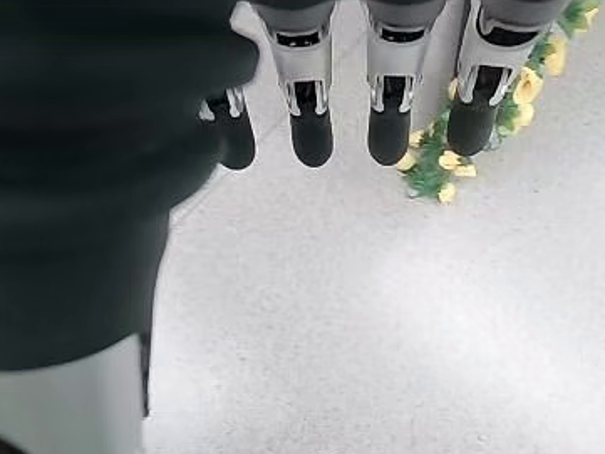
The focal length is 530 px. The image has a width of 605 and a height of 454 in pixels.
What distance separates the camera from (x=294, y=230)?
0.60m

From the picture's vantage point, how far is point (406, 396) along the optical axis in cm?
54.0

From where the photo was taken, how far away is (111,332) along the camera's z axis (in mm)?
65

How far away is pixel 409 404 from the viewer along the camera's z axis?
53.7 cm

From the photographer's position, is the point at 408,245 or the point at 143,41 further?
the point at 408,245

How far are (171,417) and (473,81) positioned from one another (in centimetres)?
47.7

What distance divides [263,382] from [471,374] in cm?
22.2

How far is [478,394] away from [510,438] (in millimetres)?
54

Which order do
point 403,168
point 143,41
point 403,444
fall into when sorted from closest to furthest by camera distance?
1. point 143,41
2. point 403,444
3. point 403,168

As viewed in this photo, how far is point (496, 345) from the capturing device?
0.56 m

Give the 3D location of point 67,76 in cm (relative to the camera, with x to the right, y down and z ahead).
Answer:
(-2.1, -1.3, 5.1)

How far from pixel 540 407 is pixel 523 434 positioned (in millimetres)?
35

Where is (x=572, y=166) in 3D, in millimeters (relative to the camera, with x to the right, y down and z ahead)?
(326, -71, 642)

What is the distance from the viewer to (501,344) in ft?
1.84

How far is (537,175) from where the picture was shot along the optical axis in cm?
63.6

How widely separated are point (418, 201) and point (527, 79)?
0.625 feet

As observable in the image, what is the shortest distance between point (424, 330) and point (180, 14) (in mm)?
547

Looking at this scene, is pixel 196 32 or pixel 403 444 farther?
pixel 403 444

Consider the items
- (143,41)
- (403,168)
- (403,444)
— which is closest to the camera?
(143,41)

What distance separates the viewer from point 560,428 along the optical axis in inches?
20.99

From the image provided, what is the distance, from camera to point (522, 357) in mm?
558

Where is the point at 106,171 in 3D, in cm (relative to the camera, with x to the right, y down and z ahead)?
(-2.0, -0.6, 5.7)
